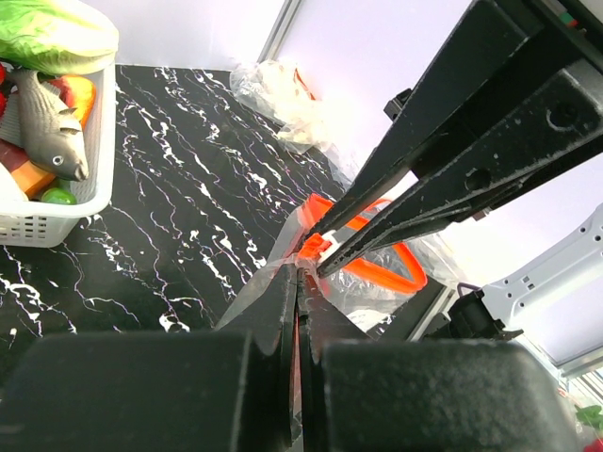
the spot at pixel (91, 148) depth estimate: 43.1 centimetres
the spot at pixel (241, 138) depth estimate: 75.5 centimetres
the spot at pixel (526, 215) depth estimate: 72.6 centimetres
